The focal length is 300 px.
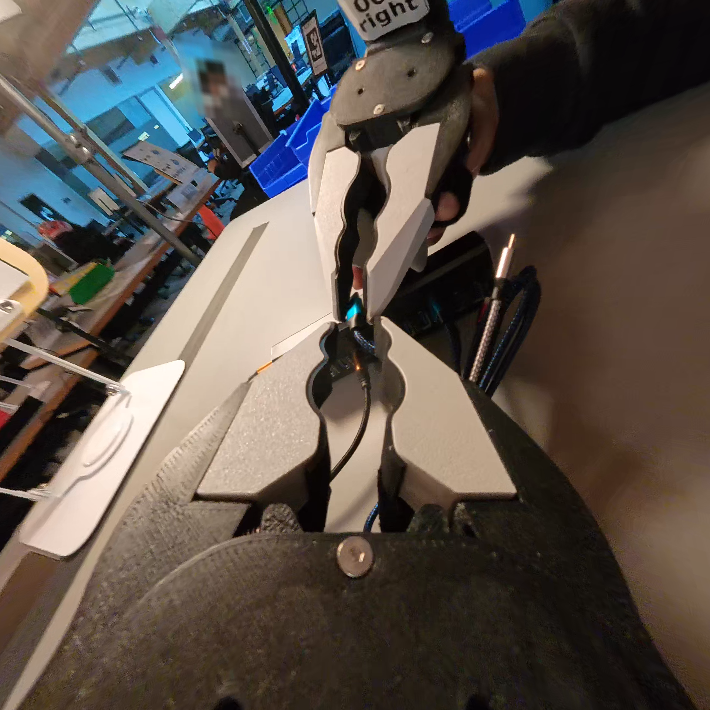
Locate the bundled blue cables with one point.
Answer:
(519,326)

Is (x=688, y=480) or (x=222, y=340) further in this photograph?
(x=222, y=340)

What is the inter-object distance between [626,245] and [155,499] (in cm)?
27.2

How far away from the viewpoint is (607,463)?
5.30 inches

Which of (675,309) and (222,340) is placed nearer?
(675,309)

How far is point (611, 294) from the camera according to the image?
178 millimetres

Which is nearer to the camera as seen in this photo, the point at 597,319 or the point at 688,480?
the point at 688,480

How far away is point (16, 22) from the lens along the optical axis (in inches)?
163.35

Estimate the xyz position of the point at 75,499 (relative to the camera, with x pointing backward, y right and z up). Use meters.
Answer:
(-0.332, -0.311, -0.161)

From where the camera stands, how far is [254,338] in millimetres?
354

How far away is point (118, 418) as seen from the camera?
38.8 centimetres

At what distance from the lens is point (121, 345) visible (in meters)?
1.554

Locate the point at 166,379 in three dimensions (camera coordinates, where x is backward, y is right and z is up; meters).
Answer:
(-0.395, -0.250, -0.033)

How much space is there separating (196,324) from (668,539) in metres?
0.523

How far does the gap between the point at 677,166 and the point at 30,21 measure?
7.874m

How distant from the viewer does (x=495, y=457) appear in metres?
0.071

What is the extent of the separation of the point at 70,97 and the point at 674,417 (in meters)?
7.959

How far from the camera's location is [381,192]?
195 mm

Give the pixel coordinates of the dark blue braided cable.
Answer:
(361,339)
